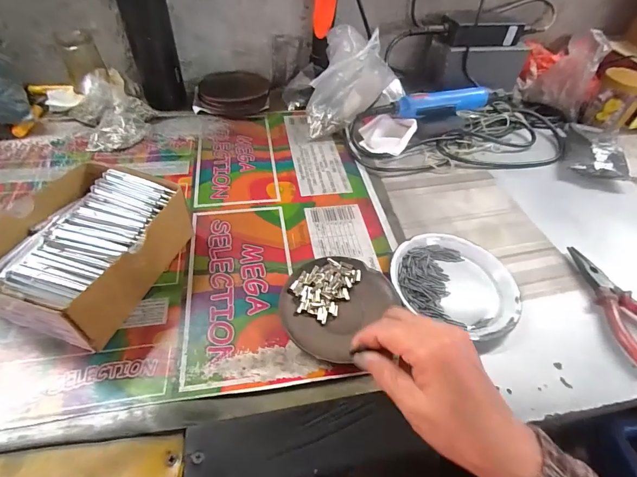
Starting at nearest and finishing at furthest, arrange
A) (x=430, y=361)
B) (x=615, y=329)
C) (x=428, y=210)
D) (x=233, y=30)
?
1. (x=430, y=361)
2. (x=615, y=329)
3. (x=428, y=210)
4. (x=233, y=30)

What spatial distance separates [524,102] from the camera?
0.697m

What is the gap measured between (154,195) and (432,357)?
0.296 meters

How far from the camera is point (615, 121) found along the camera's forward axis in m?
0.630

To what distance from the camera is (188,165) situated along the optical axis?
49.3cm

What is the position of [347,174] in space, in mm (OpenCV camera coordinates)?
(41, -91, 506)

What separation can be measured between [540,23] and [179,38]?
66.7 cm

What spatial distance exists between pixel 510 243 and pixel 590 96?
0.439 meters

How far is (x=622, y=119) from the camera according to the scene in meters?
0.635

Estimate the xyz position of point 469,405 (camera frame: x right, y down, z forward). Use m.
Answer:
(0.091, 0.100, 0.213)

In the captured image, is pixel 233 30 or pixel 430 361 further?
pixel 233 30

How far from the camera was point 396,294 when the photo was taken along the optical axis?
1.166 feet

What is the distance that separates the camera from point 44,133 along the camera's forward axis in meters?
0.515

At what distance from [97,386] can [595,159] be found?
68.9 centimetres

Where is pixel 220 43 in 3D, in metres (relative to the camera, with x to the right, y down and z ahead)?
(-0.165, -0.329, 0.598)

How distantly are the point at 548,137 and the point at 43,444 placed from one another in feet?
2.529

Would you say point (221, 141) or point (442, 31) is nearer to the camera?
point (221, 141)

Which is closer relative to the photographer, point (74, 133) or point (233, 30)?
point (74, 133)

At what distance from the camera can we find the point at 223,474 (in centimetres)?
25.4

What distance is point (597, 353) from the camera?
352mm

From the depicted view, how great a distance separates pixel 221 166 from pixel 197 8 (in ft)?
0.879

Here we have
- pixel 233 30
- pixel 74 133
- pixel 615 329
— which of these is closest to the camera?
pixel 615 329

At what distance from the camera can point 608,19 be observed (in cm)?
71.2
